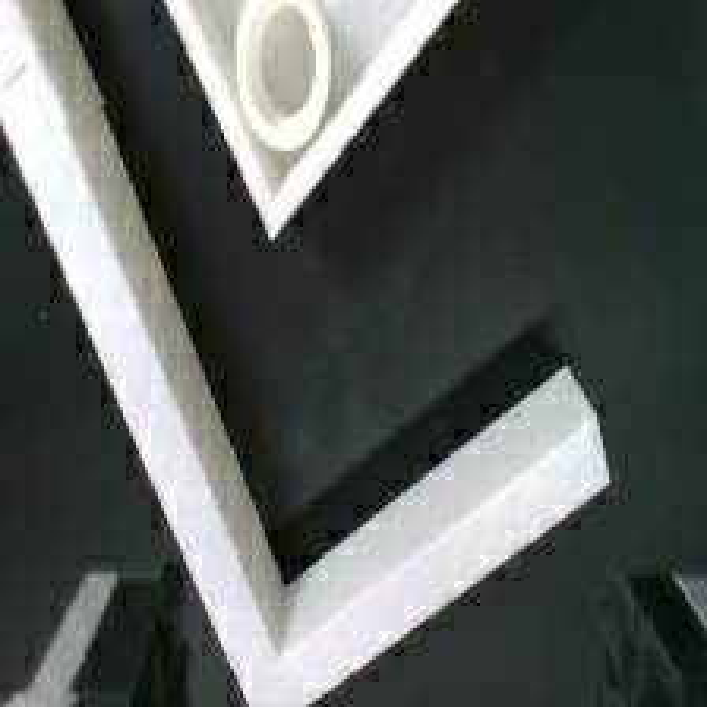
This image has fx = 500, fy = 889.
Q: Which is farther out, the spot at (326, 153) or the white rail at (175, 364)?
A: The white rail at (175, 364)
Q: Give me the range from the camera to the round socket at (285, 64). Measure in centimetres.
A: Approx. 20.1 centimetres
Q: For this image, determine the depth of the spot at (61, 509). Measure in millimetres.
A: Approx. 243 millimetres
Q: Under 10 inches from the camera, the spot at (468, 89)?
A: Yes
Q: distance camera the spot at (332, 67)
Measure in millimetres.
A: Approx. 200 millimetres
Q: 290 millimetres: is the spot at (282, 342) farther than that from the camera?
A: No
